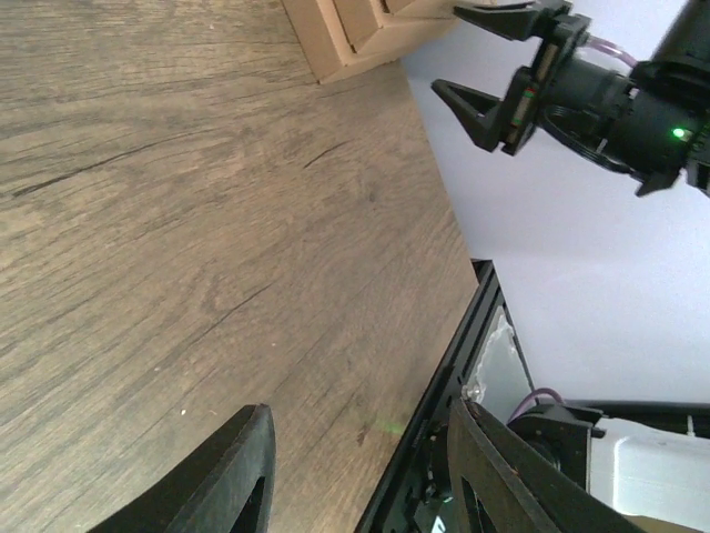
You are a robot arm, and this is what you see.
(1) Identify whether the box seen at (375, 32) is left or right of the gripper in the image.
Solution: Right.
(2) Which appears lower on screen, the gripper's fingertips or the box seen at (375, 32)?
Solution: The gripper's fingertips.
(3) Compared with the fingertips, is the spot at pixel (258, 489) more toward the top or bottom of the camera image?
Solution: Bottom.
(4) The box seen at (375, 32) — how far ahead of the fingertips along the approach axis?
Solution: 30.9 cm.
